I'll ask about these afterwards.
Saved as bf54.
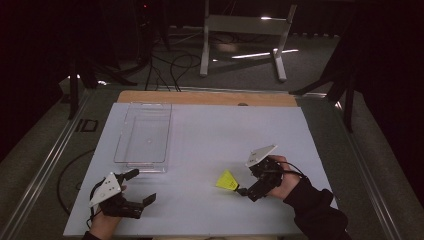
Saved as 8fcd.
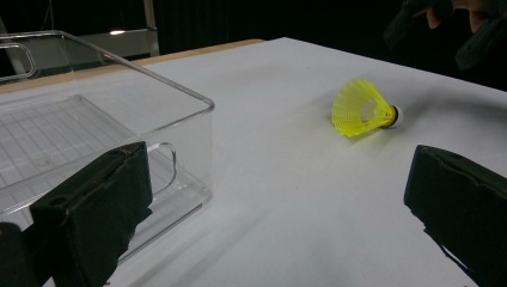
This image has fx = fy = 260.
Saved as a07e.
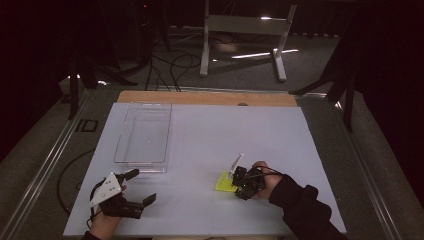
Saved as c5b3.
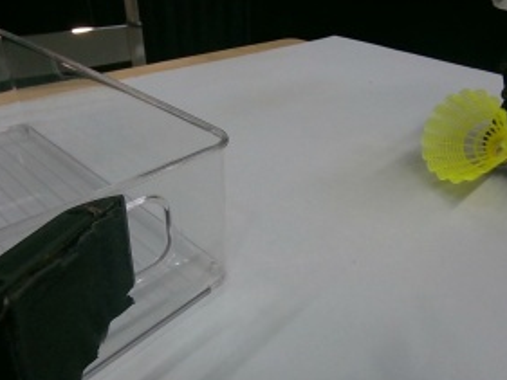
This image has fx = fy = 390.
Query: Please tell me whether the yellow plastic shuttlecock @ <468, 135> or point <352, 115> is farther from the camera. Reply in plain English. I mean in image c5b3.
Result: Point <352, 115> is farther.
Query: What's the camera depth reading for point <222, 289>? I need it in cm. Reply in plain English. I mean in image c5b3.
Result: 19.6 centimetres or so.
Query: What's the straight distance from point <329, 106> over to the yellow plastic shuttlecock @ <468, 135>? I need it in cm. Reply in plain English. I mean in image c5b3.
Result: Around 16.2 centimetres.
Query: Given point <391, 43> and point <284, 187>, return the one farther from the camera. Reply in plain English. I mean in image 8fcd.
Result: It's point <391, 43>.
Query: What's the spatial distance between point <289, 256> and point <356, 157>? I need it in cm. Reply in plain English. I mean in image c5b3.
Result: Straight line: 13.5 centimetres.
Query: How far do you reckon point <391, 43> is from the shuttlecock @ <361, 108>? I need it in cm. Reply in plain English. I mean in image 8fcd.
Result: About 9.9 centimetres, straight-line.
